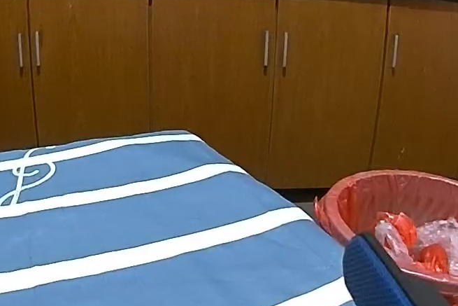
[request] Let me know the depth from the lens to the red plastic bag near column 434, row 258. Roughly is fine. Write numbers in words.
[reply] forty-three centimetres
